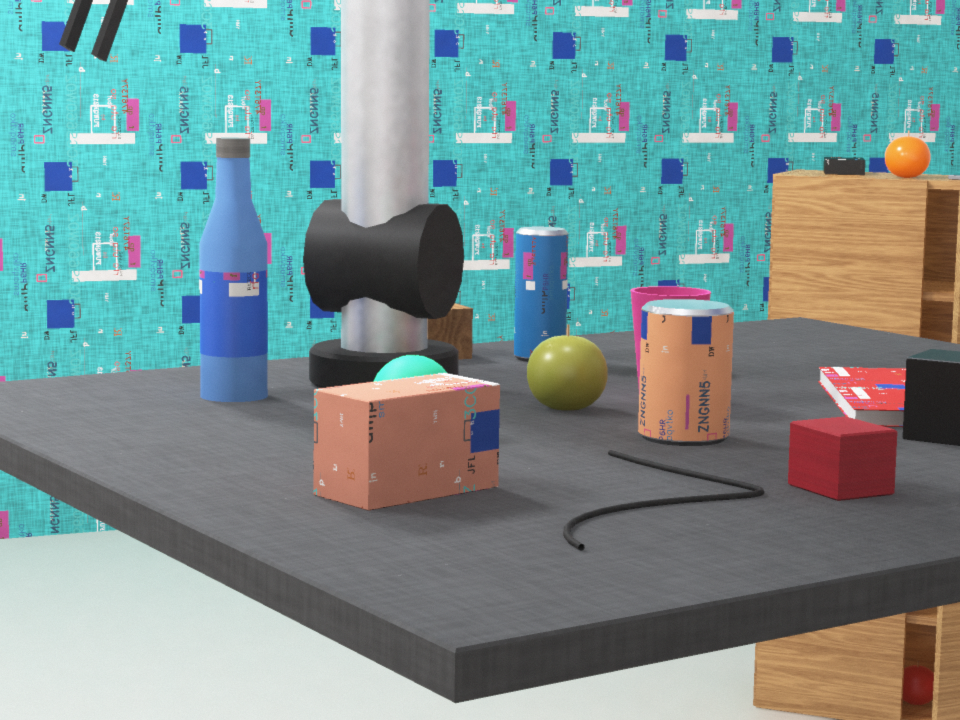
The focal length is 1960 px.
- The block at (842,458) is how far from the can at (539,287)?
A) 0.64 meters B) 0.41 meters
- A
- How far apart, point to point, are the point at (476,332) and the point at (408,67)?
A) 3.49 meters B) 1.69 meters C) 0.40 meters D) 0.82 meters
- A
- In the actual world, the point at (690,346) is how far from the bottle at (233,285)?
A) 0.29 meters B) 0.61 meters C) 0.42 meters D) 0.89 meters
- C
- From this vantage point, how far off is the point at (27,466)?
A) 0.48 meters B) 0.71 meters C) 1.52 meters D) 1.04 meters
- C
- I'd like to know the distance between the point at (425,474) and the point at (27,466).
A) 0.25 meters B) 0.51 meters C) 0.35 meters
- C
